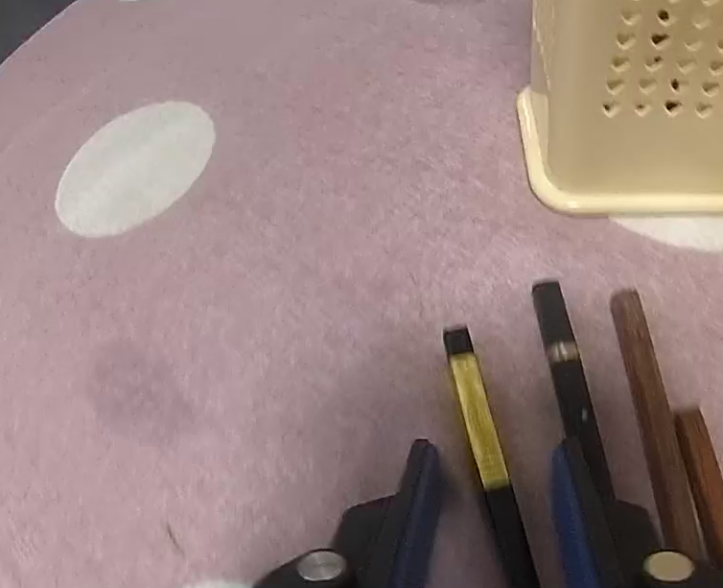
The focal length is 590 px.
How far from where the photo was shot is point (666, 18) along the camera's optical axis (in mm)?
109

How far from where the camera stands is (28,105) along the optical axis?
25.8 centimetres

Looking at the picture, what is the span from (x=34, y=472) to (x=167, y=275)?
0.234ft

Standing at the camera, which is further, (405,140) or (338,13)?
(338,13)

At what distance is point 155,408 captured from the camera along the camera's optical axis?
14.9 cm

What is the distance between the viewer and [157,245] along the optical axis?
0.182 m

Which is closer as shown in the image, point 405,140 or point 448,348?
point 448,348

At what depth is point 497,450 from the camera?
0.407 ft

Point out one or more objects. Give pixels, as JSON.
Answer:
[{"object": "gold band", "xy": [482, 441]}]

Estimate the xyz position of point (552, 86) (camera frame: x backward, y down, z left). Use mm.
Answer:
(-140, -54, -48)

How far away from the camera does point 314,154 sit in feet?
0.637

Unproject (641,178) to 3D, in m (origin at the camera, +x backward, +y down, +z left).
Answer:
(-0.152, -0.034, -0.079)

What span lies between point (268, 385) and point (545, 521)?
75 millimetres

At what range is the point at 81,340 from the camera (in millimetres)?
166

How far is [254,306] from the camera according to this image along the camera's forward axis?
0.162 meters

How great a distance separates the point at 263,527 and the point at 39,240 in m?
0.139

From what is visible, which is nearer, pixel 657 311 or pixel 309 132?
pixel 657 311

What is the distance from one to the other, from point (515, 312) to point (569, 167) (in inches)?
1.76
